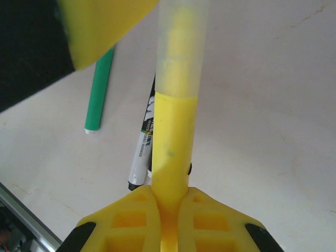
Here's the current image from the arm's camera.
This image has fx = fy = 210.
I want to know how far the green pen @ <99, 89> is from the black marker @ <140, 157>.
3.5 inches.

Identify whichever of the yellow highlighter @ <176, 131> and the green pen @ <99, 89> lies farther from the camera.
The green pen.

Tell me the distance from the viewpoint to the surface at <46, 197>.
11.5 inches.

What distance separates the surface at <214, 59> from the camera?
7.2 inches.

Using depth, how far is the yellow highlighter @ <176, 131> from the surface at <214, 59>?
5.1 inches.

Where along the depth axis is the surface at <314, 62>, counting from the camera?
6.0 inches.

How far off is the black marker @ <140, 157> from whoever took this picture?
8.0 inches.

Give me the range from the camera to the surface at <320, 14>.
5.9 inches.

